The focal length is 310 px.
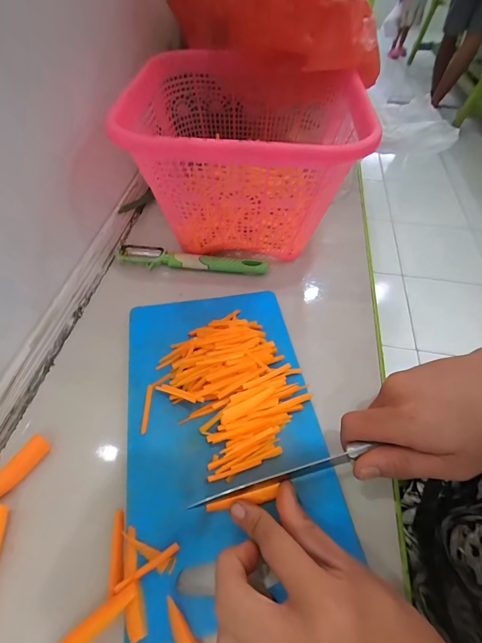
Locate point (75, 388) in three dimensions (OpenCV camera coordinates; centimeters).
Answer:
(-14.4, 5.9, 26.9)

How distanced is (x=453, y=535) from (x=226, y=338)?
249mm

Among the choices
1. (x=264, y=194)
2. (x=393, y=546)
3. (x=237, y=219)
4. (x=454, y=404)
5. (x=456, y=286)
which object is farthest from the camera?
(x=456, y=286)

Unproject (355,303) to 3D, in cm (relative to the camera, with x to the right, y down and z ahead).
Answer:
(12.7, -2.0, 34.1)

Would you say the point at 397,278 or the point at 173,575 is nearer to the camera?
the point at 173,575

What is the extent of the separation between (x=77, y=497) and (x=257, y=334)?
186mm

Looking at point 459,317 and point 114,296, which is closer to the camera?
point 114,296

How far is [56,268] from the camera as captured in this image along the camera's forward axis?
279 mm

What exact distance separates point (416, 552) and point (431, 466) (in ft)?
0.619

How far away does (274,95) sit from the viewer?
38.9cm

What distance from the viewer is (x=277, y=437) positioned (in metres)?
0.237

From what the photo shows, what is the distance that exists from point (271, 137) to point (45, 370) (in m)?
0.387

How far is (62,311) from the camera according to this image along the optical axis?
0.292 metres

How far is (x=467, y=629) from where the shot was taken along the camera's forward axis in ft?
0.751

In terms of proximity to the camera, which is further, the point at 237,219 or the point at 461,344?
the point at 461,344

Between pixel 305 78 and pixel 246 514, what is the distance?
0.422 metres

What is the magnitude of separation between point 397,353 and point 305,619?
1.212m

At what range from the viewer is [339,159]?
0.750ft

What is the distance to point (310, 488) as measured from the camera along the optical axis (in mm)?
223

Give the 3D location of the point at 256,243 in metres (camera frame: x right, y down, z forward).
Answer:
(0.017, -0.086, 0.339)

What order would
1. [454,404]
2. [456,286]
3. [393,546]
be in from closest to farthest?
[454,404]
[393,546]
[456,286]

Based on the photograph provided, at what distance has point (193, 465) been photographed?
0.226 m

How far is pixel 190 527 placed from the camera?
0.668 feet
